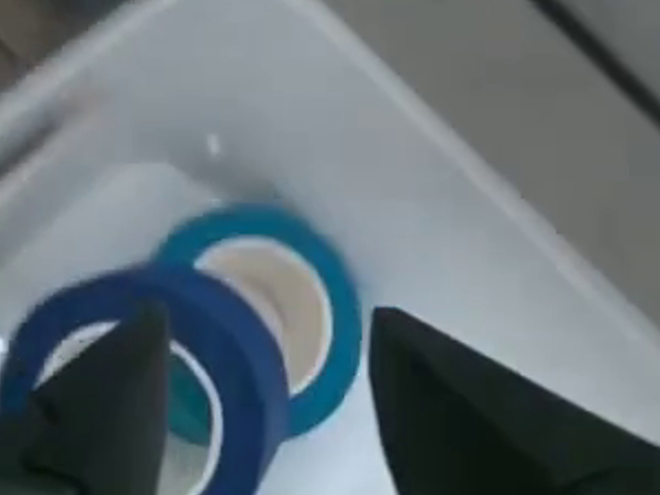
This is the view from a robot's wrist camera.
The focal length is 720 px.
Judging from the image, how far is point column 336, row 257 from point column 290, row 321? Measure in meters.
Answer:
about 0.023 meters
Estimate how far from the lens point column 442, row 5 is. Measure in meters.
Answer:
about 1.527 meters
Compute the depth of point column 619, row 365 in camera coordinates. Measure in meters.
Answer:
about 0.177 meters
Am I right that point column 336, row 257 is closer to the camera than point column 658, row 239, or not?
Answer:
yes
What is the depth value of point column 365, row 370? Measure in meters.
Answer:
about 0.223 meters
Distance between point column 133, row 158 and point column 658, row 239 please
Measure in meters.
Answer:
about 1.551 meters
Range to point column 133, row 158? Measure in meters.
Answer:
about 0.199 meters
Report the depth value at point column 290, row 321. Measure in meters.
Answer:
about 0.193 meters
